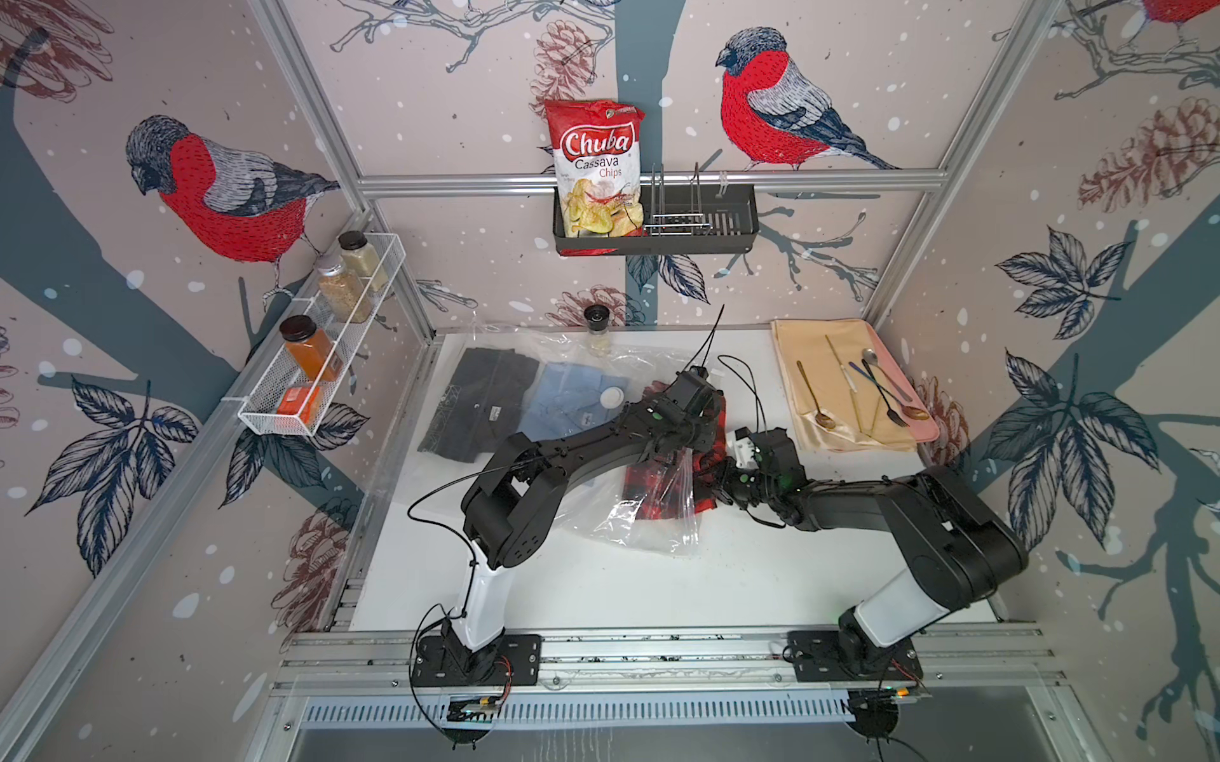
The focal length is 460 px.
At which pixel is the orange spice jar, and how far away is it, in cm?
(309, 345), 67.0 cm
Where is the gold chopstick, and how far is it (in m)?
(848, 376), 1.123 m
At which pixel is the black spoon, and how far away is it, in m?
(897, 418), 1.043 m
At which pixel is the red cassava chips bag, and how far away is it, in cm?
(596, 144), 83.0 cm
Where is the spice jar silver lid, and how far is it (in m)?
(345, 298), 0.775 m
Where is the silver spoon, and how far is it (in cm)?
(870, 357), 115.4 cm
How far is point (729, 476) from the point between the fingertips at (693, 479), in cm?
10.6
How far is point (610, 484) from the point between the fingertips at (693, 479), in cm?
16.9
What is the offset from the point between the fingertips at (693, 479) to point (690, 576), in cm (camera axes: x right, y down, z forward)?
-1.9, 15.4, -8.8
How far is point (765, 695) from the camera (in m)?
0.721
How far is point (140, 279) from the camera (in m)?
0.551
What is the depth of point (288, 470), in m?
0.780
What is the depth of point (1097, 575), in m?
0.672
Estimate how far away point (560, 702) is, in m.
0.715
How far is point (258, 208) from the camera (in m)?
0.733
